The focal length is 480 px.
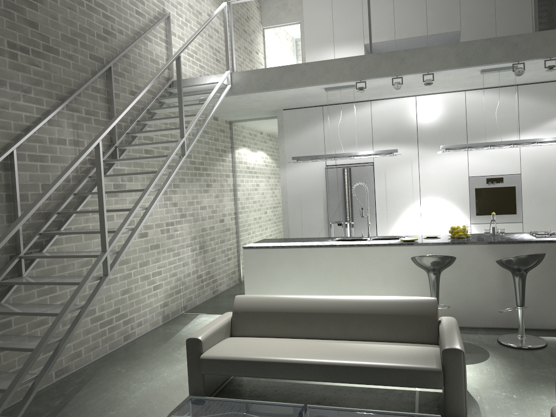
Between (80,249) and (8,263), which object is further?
(80,249)

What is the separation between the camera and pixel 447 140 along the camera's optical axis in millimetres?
7180

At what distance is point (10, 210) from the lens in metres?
4.07

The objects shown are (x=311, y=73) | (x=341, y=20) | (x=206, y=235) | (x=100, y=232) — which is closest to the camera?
(x=100, y=232)

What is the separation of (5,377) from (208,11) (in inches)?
265

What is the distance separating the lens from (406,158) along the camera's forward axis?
736cm

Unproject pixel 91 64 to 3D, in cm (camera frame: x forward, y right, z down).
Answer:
(517, -200, -154)

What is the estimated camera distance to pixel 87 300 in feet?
12.0

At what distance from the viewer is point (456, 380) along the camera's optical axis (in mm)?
3254

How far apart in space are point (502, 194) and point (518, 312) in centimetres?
263

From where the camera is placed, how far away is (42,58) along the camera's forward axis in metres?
4.50

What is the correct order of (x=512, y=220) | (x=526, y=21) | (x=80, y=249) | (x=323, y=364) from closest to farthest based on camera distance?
(x=323, y=364), (x=80, y=249), (x=512, y=220), (x=526, y=21)

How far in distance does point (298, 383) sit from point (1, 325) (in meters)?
2.51

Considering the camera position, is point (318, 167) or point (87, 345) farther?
point (318, 167)

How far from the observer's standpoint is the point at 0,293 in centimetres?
395

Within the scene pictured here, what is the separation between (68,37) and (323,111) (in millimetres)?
4032

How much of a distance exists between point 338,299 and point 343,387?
2.38 feet

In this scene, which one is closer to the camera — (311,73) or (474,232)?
(311,73)

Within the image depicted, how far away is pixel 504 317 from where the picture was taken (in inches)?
209

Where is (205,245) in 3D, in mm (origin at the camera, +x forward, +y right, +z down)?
(7657, -1153, 591)

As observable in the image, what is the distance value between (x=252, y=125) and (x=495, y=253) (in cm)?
489

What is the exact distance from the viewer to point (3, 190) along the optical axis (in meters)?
4.02

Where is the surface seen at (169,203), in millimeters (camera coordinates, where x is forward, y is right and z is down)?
(6618, -1496, -71)
